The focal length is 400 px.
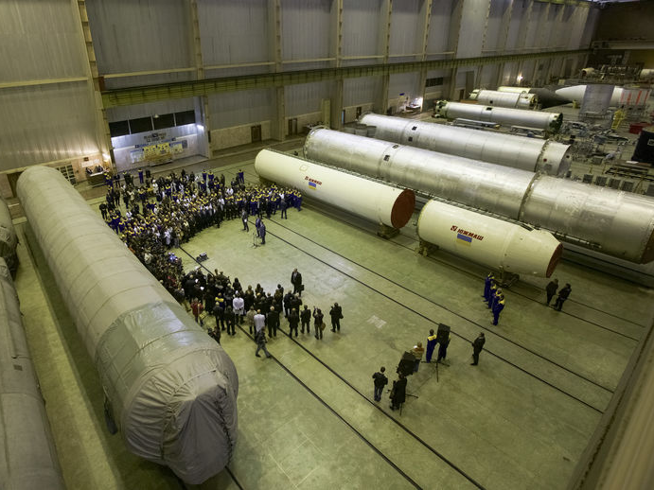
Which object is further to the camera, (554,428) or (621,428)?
(554,428)

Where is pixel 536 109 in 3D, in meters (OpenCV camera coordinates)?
(25.53, -16.62, 49.99)

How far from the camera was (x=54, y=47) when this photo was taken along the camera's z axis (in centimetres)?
2299

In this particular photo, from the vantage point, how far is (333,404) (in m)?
11.3

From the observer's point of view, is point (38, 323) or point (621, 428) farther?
point (38, 323)

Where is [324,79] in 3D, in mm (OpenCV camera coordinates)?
(-303, -15385, 37417)

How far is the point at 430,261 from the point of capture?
727 inches

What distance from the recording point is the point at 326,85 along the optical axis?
40.7m

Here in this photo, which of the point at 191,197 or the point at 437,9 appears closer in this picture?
the point at 191,197

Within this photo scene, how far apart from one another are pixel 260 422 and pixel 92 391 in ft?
17.0

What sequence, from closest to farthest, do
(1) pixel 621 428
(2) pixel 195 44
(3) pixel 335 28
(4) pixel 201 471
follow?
(1) pixel 621 428, (4) pixel 201 471, (2) pixel 195 44, (3) pixel 335 28

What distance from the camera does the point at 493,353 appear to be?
13263mm

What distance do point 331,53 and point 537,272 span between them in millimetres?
31142

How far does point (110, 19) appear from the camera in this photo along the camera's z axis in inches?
993

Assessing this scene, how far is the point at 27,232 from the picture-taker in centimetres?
2030

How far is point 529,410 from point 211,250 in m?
14.1

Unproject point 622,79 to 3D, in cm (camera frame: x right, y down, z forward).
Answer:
(4844, -2715, 6763)

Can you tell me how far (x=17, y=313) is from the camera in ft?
37.5

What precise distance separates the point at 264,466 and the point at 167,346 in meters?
3.94

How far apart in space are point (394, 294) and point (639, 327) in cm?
858

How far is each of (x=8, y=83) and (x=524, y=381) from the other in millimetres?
28899

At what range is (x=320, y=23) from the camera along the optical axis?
121 ft

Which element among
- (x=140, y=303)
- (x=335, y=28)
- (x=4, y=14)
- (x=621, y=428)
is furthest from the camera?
(x=335, y=28)
